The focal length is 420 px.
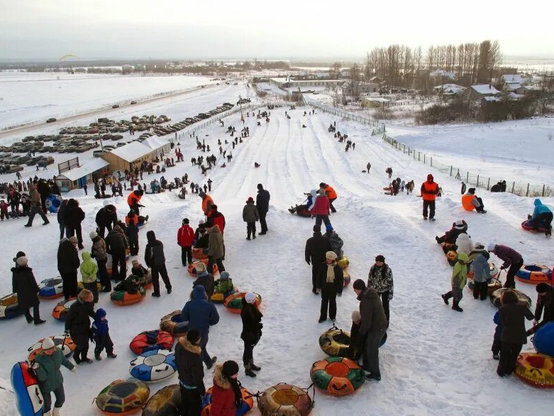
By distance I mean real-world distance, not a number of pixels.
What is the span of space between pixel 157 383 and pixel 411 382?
11.4 feet

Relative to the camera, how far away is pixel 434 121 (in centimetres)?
5094

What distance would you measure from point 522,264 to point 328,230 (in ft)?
13.1

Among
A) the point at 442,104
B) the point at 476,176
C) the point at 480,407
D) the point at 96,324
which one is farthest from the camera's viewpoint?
the point at 442,104

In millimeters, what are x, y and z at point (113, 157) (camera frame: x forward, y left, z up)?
(31132, 12030, 3724)

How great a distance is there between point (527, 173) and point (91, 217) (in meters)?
26.0

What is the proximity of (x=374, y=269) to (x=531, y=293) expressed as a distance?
3.66 metres

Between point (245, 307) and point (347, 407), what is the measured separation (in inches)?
70.4

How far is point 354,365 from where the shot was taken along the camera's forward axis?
575 centimetres

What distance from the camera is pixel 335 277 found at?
670cm

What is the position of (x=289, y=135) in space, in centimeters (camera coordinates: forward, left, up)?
(4417, -125, 757)

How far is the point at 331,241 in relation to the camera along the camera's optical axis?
961cm

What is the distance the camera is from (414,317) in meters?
7.39

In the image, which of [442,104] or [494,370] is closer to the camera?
[494,370]

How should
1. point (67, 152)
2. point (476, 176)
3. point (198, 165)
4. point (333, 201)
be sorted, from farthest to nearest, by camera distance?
point (67, 152), point (198, 165), point (476, 176), point (333, 201)

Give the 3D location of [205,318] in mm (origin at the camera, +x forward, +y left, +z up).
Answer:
(5741, 970, -1493)

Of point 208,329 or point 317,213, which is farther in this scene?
point 317,213

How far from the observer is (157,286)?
27.5 ft

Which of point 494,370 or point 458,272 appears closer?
point 494,370

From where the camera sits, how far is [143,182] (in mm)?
27278

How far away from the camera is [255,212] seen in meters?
10.7

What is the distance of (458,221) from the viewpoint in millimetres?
9565

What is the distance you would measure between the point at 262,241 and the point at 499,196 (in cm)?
888
